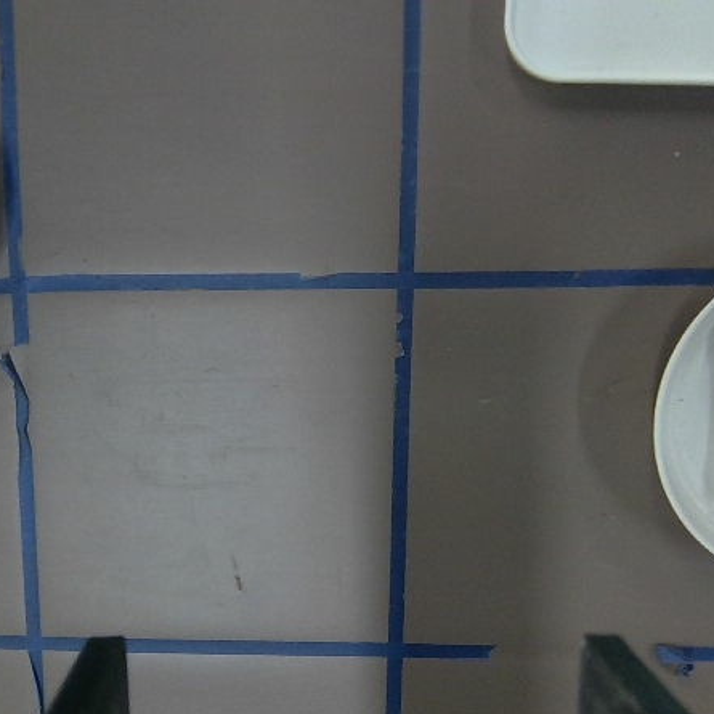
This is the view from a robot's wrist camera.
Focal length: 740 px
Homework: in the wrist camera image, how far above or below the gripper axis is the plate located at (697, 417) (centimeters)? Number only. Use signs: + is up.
0.4
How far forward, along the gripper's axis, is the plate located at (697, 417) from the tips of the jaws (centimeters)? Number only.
30.7
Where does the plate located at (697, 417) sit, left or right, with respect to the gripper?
right
